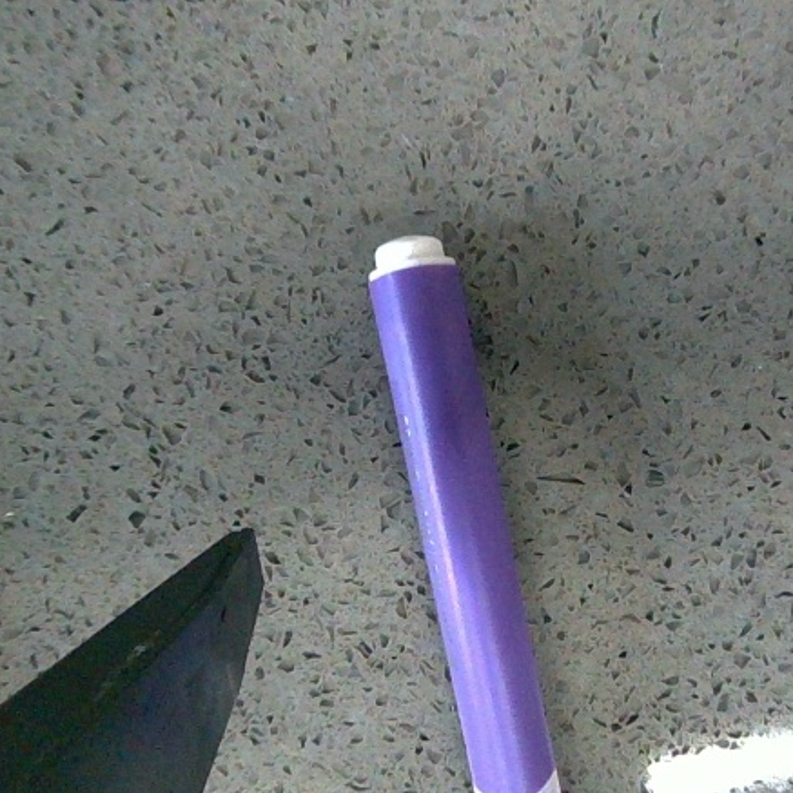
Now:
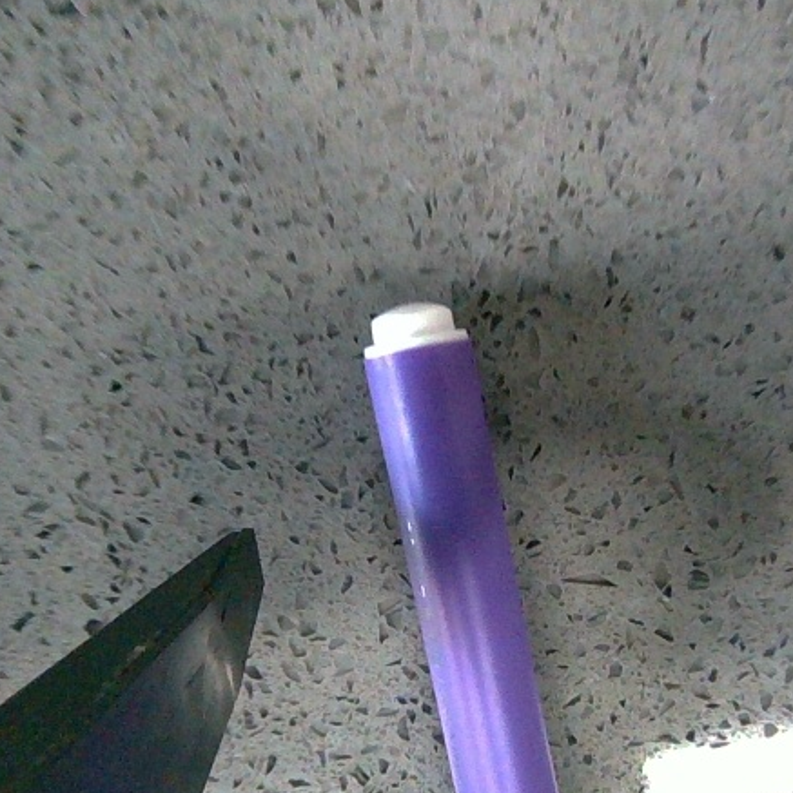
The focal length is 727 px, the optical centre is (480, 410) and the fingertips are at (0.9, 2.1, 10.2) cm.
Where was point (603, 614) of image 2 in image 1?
[573, 508]
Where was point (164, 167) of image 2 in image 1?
[200, 126]
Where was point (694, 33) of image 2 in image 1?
[646, 13]
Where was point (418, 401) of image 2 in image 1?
[417, 329]
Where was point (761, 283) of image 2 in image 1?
[705, 224]
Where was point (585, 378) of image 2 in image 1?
[555, 304]
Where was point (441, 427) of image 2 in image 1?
[437, 352]
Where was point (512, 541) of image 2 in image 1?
[495, 444]
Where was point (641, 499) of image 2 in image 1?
[604, 408]
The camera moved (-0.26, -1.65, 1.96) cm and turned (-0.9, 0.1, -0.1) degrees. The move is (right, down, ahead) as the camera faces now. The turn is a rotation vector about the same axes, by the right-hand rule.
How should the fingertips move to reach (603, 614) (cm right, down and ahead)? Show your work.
In image 1: (573, 508)
Lens distortion: small
With the camera's turn undone = (573, 508) rotated by (0.9, -0.1, 0.1) degrees = (571, 497)
Parallax in y = 497 - 614 = -117 px
Pixels from centre = 497 - 410 = 87 px
Depth = (focal length * move down - pixels from centre * move ahead) / parallax = (727 * (-1.65) - 87 * 1.96) / (-117) = (-1199.55 - 170.52) / (-117) = -1370.07 / (-117) = 11.7 cm
Right of the camera = (x - centre x) * depth / focal length = (603 - 480) * 11.7 / 727 = 2.0 cm
Down from the camera = (y - centre y) * depth / focal length = (614 - 410) * 11.7 / 727 = 3.3 cm
From the fingertips = (right, down, depth) - fingertips = (2.0, 3.3, 11.7) - (0.9, 2.1, 10.2) = (1.1, 1.2, 1.5) cm
If I closed now, would that point be between the fingertips? maybe
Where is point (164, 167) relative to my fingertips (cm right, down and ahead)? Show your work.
In image 1: (200, 126)
Lens distortion: small
With the camera's turn undone = (200, 126) rotated by (0.9, -0.1, 0.1) degrees = (197, 112)
Parallax in y = 112 - 167 = -55 px
Pixels from centre = 112 - 410 = -298 px
Depth = (focal length * move down - pixels from centre * move ahead) / parallax = (727 * (-1.65) - (-298) * 1.96) / (-55) = (-1199.55 - (-584.08)) / (-55) = -615.47 / (-55) = 11.2 cm
Right of the camera = (x - centre x) * depth / focal length = (164 - 480) * 11.2 / 727 = -4.9 cm
Down from the camera = (y - centre y) * depth / focal length = (167 - 410) * 11.2 / 727 = -3.7 cm
From the fingertips = (right, down, depth) - fingertips = (-4.9, -3.7, 11.2) - (0.9, 2.1, 10.2) = (-5.8, -5.8, 1.0) cm
If I closed now, would that point be between the fingertips? no
